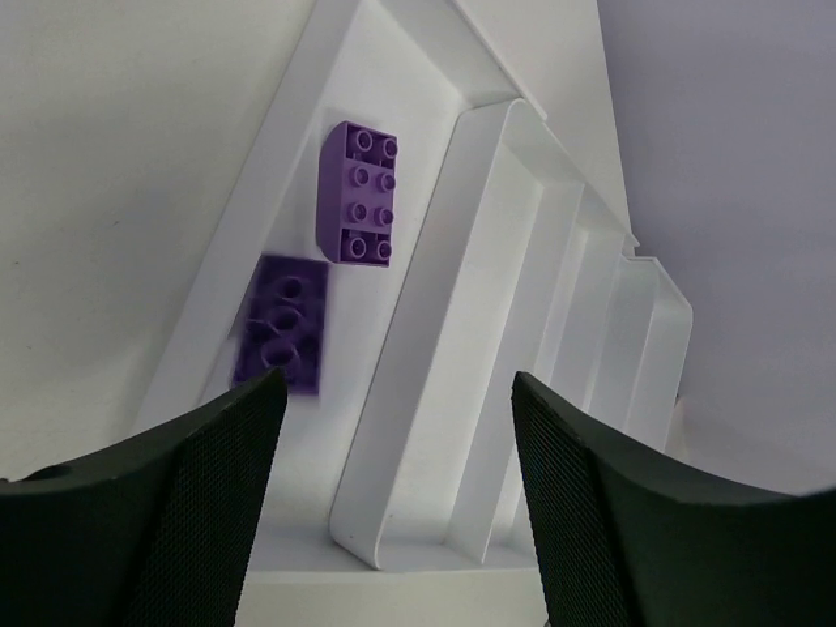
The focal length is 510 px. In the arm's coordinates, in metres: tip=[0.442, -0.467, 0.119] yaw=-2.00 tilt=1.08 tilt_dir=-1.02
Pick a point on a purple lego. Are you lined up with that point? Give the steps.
Purple lego: pixel (355, 199)
Going straight down, the gripper lands at: (268, 353)
Error right in the picture ~ 0.047 m
Error up in the picture ~ 0.066 m
Picture right, in the arm's axes = (cos(yaw), sin(yaw)) = (cos(-2.00), sin(-2.00)) = (-0.416, -0.909)
Picture up, in the arm's axes = (-sin(yaw), cos(yaw)) = (0.909, -0.416)
Move = error right * picture right + error up * picture up = 0.047 * (-0.416, -0.909) + 0.066 * (0.909, -0.416) = (0.040, -0.070) m
Target = tip + move = (0.442, -0.467) + (0.040, -0.070) = (0.482, -0.537) m
Length of the move = sqrt(0.040**2 + (-0.070)**2) = 0.081 m
Lined up (within 0.02 m)? 0.081 >= 0.02, so no
